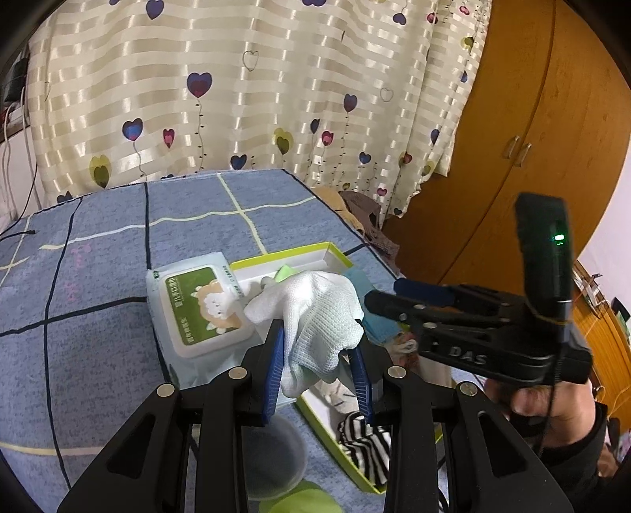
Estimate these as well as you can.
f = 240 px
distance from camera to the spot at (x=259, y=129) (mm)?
546
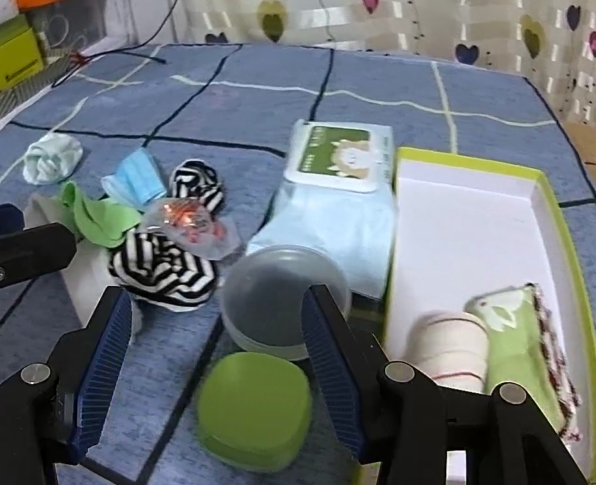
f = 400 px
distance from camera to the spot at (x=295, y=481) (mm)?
197
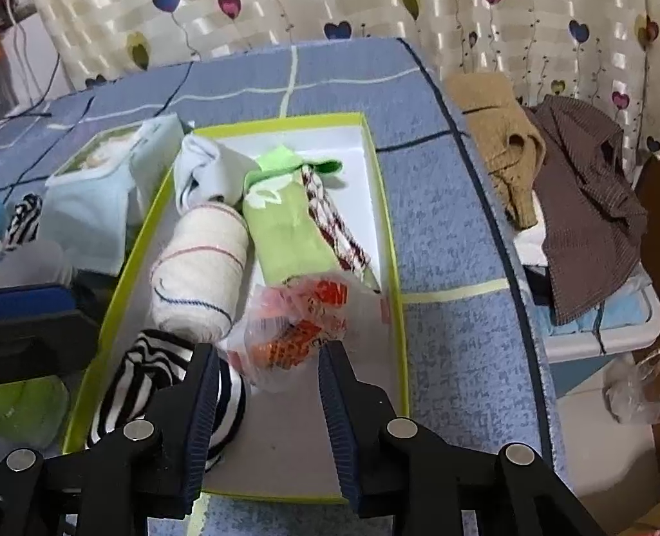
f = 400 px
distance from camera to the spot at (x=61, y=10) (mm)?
473
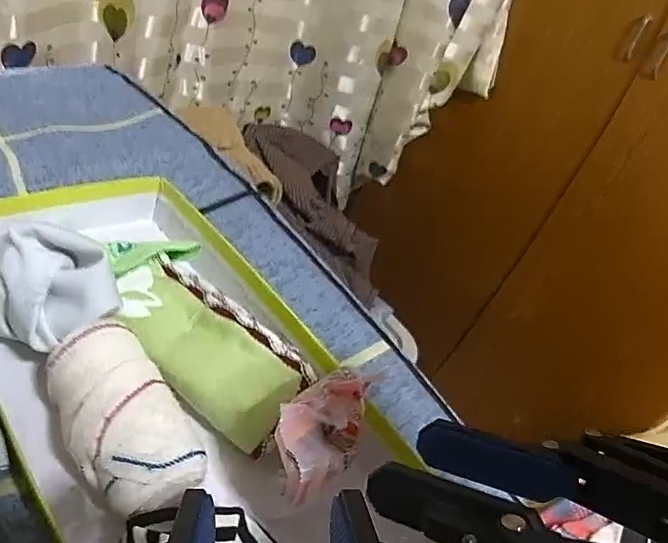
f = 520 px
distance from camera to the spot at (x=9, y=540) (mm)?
153
